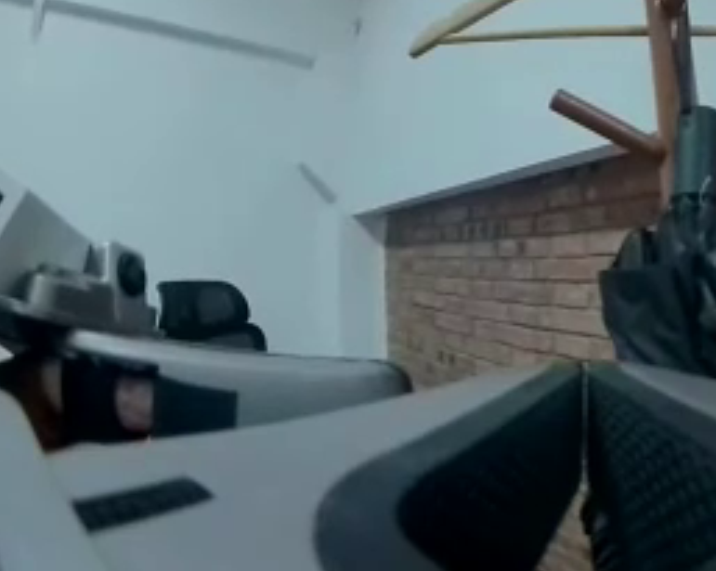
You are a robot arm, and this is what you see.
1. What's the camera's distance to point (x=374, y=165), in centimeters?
163.0 cm.
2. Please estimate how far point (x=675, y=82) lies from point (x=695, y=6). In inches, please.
17.2 in.
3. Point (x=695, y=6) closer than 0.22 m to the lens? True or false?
False.
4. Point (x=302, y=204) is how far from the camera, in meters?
1.954 m.
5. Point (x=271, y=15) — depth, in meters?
1.838 m.
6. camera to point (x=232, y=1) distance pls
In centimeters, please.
178.5 cm.
